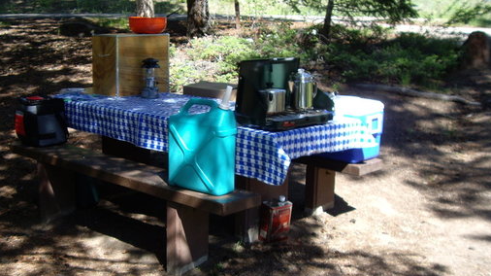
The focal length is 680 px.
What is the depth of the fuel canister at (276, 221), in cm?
447.2
